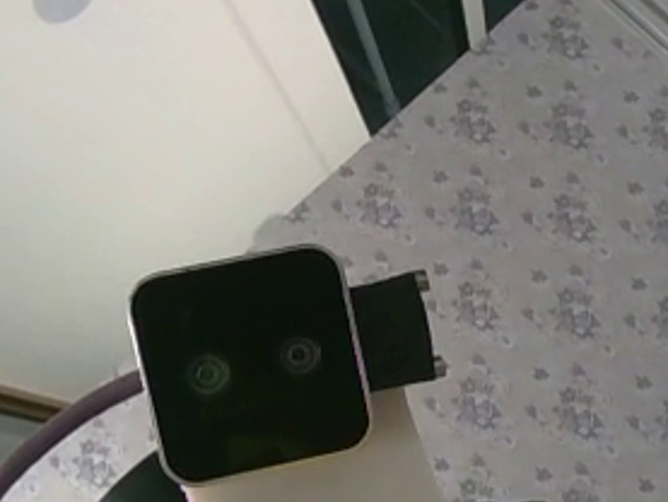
Q1. How far does the camera sit from pixel <232, 162> (meters)?
A1. 2.909 meters

Q2. Depth of pixel <642, 430> from the viewer (meters)?
A2. 0.767 meters

Q3. How much distance separates the camera from pixel <61, 312> (meters)?
A3. 2.873 meters

